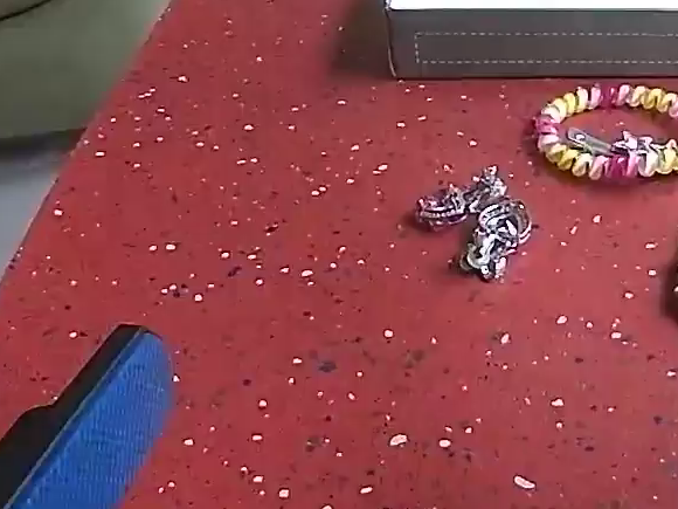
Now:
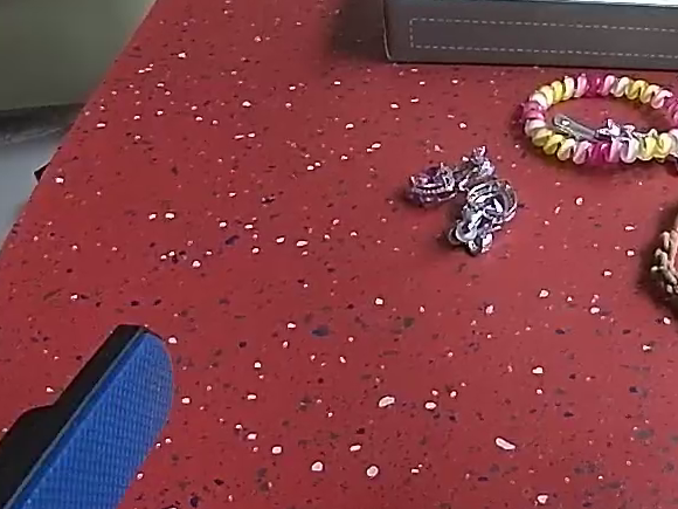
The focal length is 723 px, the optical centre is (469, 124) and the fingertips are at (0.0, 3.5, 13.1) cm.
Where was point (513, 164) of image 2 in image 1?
[526, 182]
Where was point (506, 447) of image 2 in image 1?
[525, 486]
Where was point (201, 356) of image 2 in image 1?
[204, 395]
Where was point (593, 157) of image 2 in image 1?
[609, 172]
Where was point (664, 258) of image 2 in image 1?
out of view
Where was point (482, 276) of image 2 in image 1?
[496, 304]
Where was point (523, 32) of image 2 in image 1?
[532, 42]
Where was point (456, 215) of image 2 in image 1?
[467, 239]
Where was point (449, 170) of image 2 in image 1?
[459, 191]
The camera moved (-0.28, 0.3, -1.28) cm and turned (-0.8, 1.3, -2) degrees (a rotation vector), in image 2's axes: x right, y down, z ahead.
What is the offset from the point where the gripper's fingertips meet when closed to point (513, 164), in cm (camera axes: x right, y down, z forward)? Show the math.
Match in image 1: (526, 182)
Lens distortion: small
Corrected for the turn = (526, 182) rotated by (0.8, -1.3, 2) degrees = (508, 173)
Shift in y = 173 - 164 = 9 px, too small to triangulate
Depth ≈ 28.4 cm
Right of the camera = (x - centre x) × depth / focal length = (513 - 469) × 28.4 / 723 = 1.7 cm
Down from the camera = (y - centre y) × depth / focal length = (164 - 124) × 28.4 / 723 = 1.6 cm
From the fingertips = (right, down, depth) - fingertips = (1.7, 1.6, 28.4) - (0.0, 3.5, 13.1) = (1.7, -1.9, 15.3) cm
Between the fingers? no
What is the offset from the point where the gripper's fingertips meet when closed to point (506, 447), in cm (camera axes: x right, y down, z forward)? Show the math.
Match in image 1: (525, 486)
Lens distortion: too large to triangulate
Depth ≈ 18.5 cm
Right of the camera ≈ 1.0 cm
Down from the camera ≈ 8.9 cm
From the fingertips = (right, down, depth) - fingertips = (1.0, 8.9, 18.5) - (0.0, 3.5, 13.1) = (1.0, 5.4, 5.4) cm
Between the fingers? no
